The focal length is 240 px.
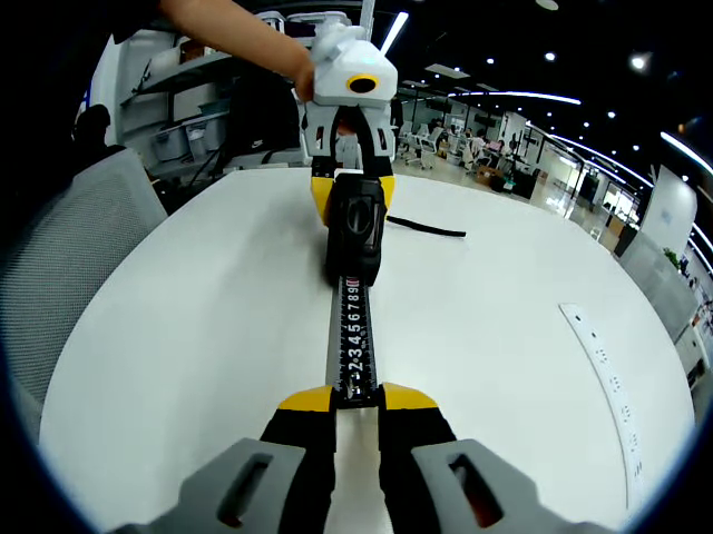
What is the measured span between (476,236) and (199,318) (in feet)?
1.17

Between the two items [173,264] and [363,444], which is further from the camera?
[173,264]

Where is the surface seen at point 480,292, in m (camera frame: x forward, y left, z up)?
(0.219, -0.123, -0.018)

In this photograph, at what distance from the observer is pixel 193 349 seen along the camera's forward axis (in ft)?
0.44

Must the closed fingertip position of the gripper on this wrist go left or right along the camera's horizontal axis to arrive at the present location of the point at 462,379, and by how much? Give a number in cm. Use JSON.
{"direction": "right", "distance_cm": 6.7}

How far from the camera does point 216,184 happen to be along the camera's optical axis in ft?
1.35

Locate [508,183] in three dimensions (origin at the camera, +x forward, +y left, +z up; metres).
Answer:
(3.633, -2.832, 1.755)

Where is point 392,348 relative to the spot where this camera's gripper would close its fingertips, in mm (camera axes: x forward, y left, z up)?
(35, -19, 9)

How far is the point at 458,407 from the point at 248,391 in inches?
5.23

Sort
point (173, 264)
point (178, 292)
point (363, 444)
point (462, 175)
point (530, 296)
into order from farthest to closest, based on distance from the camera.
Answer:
1. point (462, 175)
2. point (530, 296)
3. point (173, 264)
4. point (178, 292)
5. point (363, 444)

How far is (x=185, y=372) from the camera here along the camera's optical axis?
119 millimetres

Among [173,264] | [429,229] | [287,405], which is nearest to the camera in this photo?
[287,405]

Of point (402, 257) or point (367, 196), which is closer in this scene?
point (367, 196)

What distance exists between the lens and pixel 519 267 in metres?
0.27

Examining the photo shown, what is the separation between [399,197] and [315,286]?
0.27 meters

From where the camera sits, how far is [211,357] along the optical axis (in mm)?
133

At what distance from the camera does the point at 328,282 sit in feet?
0.68

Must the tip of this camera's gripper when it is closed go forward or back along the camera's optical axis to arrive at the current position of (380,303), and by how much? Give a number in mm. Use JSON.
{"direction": "forward", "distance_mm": 69}

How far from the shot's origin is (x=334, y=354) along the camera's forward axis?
5.38 inches

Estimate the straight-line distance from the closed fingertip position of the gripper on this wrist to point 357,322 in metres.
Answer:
0.04

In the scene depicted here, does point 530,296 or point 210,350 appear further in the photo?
point 530,296

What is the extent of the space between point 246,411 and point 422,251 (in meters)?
0.23

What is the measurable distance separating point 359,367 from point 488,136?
660.2 cm

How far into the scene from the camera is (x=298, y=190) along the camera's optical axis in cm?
38.5

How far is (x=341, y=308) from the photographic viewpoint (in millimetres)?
166

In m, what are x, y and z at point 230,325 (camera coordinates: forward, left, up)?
(0.158, 0.099, -0.039)

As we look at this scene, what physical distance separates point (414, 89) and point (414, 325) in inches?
254.78
